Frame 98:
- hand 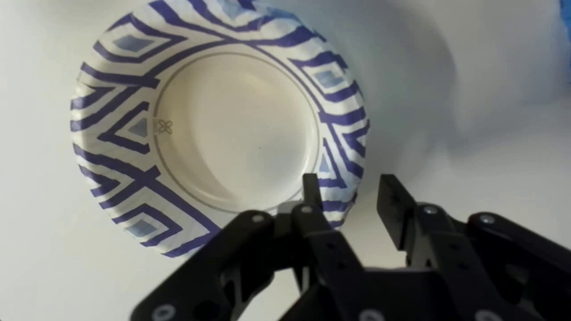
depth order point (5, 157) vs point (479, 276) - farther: point (5, 157)
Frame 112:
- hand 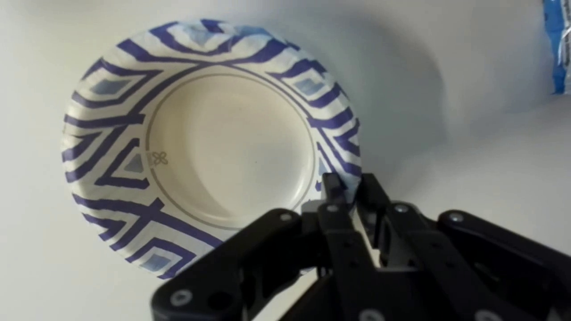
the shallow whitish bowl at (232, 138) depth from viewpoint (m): 0.187
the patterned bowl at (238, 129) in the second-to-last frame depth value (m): 0.194
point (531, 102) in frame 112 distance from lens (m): 0.183
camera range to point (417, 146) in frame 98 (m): 0.196
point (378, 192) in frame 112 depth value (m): 0.144
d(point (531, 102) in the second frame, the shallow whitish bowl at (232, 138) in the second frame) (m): 0.169
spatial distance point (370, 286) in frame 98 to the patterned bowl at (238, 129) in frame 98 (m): 0.135
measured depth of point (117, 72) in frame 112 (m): 0.145
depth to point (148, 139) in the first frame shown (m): 0.194
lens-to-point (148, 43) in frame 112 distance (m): 0.135
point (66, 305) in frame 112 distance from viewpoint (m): 0.265
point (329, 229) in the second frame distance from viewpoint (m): 0.109
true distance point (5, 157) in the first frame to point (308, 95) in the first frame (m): 0.209
